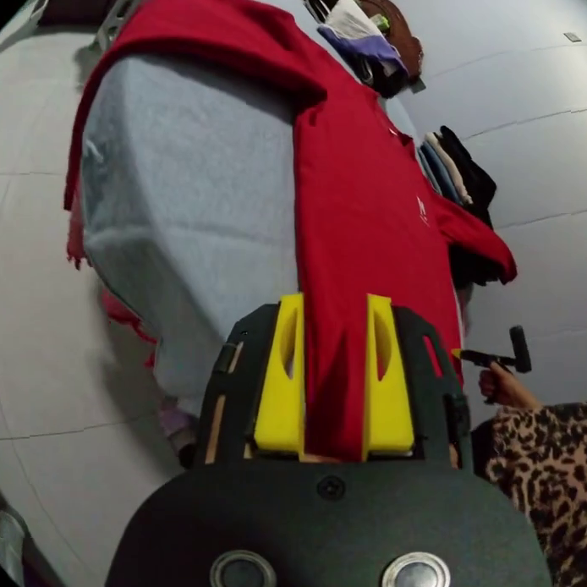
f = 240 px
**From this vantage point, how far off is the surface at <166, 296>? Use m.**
about 0.139 m

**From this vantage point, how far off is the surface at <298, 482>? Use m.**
about 0.045 m

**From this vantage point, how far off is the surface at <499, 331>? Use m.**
about 0.834 m

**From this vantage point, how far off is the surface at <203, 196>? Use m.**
about 0.138 m

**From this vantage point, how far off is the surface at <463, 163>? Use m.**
about 0.633 m

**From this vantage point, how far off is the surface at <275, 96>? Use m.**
about 0.202 m

